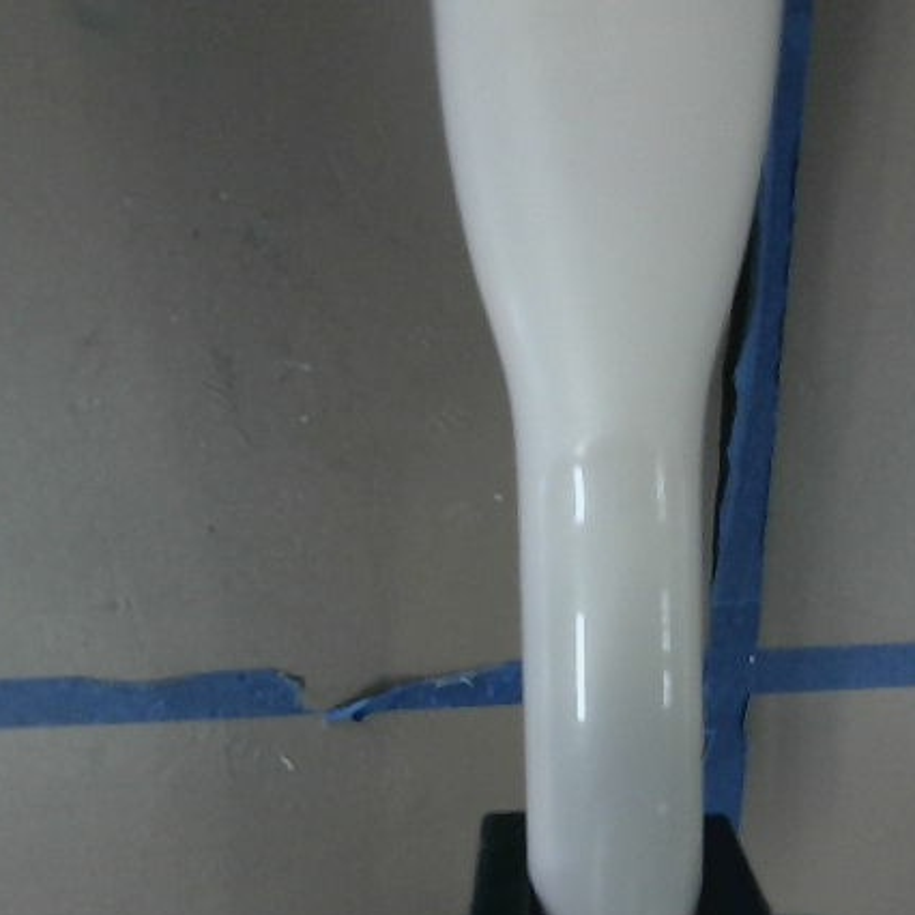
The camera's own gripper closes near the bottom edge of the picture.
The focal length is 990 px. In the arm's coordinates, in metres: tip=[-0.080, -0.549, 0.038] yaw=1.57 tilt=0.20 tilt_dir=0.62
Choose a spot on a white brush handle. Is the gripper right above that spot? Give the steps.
White brush handle: pixel (606, 119)
Going straight down, the gripper lands at: (569, 756)
Offset right in the image ≈ -0.005 m, after correcting for the viewing angle (in raw pixels, the point is right of the landing spot)
Offset up in the image ≈ 0.113 m
Image right, in the arm's axes = (cos(yaw), sin(yaw)) = (cos(1.57), sin(1.57)) = (0.001, 1.000)
Image up, in the arm's axes = (-sin(yaw), cos(yaw)) = (-1.000, 0.001)
Move = offset right * image right + offset up * image up = -0.005 * (0.001, 1.000) + 0.113 * (-1.000, 0.001) = (-0.113, -0.005) m
Goal = tip + move = (-0.080, -0.549) + (-0.113, -0.005) = (-0.193, -0.554) m
Length of the move = sqrt((-0.113)^2 + (-0.005)^2) = 0.113 m
Lined up (within 0.02 m)? 0.113 >= 0.02, so no
